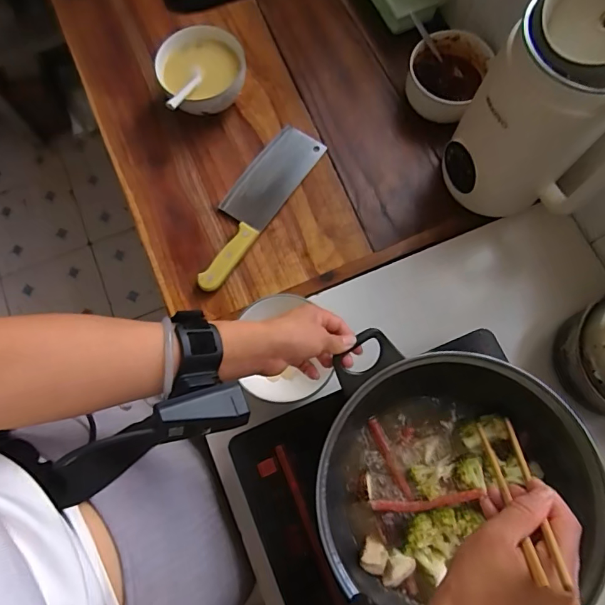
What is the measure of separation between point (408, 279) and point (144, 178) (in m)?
0.487

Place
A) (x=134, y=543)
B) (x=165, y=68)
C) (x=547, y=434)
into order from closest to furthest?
(x=134, y=543)
(x=547, y=434)
(x=165, y=68)

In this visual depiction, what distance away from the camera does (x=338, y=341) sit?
44.2cm

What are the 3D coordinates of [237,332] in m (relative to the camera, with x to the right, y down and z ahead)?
(-0.056, 0.026, 0.382)

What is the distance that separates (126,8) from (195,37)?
0.701 ft

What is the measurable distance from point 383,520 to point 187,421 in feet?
0.889

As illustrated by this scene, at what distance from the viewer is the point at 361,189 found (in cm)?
68.3

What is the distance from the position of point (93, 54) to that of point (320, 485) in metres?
0.820

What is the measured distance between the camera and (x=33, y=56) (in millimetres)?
1297

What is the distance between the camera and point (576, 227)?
2.070 feet

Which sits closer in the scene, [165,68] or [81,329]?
[81,329]

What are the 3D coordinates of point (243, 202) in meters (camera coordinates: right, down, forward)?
(-0.088, -0.150, 0.667)

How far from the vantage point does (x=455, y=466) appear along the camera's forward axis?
48.2cm

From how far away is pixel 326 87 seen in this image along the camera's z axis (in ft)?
2.450

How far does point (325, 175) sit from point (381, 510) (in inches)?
18.49

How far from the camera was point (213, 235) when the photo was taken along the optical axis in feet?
2.178

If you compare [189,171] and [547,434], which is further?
[189,171]

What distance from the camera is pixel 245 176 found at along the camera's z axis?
686mm

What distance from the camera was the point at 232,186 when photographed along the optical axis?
2.234ft

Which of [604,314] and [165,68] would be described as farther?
[165,68]

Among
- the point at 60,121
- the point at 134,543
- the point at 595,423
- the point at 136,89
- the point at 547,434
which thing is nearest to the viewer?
the point at 134,543

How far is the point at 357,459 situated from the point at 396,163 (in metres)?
0.442

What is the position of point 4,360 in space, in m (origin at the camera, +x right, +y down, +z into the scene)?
(-0.183, 0.036, 0.273)
